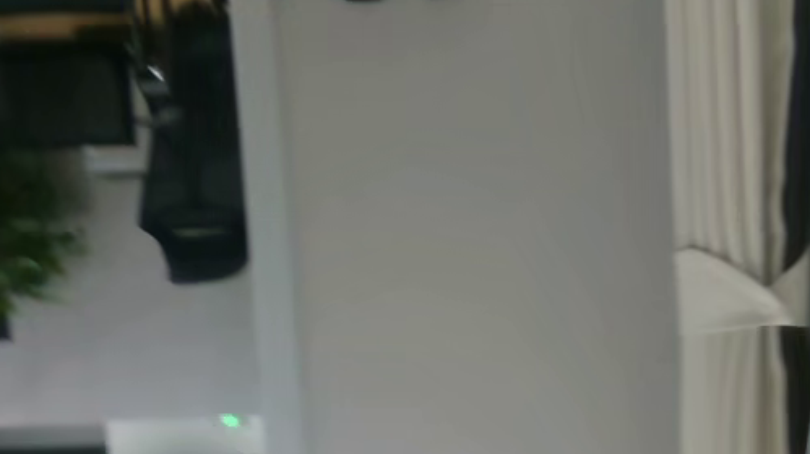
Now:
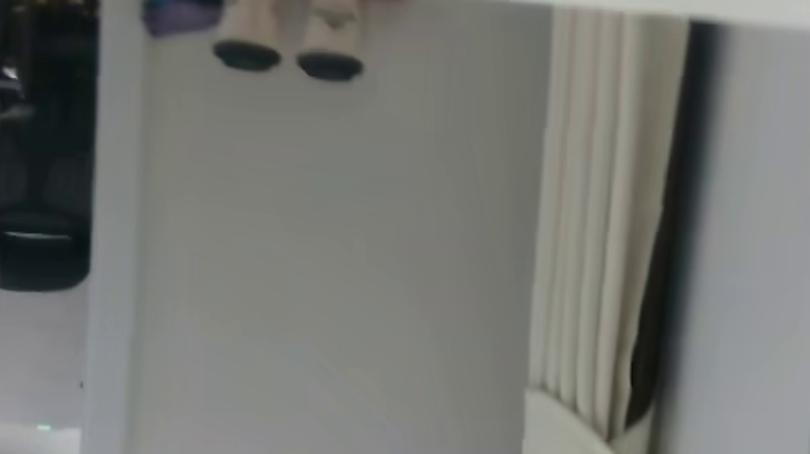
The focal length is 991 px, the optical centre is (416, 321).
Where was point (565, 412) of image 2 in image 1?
[719, 265]
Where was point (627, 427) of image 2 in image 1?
[785, 267]
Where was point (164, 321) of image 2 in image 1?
[323, 250]
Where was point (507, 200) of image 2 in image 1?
[634, 78]
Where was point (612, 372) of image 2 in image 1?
[762, 215]
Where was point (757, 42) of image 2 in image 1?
out of view
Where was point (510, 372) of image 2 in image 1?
[660, 248]
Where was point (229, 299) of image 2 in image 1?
[379, 220]
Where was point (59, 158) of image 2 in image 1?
[209, 154]
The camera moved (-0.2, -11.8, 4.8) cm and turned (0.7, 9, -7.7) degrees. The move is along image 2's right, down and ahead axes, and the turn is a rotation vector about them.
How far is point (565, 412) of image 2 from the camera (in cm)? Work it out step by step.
Same point in image 1: (719, 265)
Lens distortion: small
Without the rotation = (719, 265) rotated by (-0.7, -9, 7.7) degrees = (559, 308)
Disparity in y = 308 − 412 = -104 px
Pixels from centre = 308 − 321 = -13 px
Depth = (focal length × move down − pixels from centre × move ahead) / disparity = (991 × (-11.8) − (-13) × 4.8) / (-104) = (-11693.8 − (-62.4)) / (-104) = -11631.4 / (-104) = 111.8 cm
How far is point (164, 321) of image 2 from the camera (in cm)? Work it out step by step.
Same point in image 1: (323, 250)
Lens distortion: small
Without the rotation = (323, 250) rotated by (-0.7, -9, 7.7) degrees = (173, 238)
Disparity in y = 238 − 321 = -83 px
Pixels from centre = 238 − 321 = -83 px
Depth = (focal length × move down − pixels from centre × move ahead) / disparity = (991 × (-11.8) − (-83) × 4.8) / (-83) = (-11693.8 − (-398.4)) / (-83) = -11295.4 / (-83) = 136.1 cm
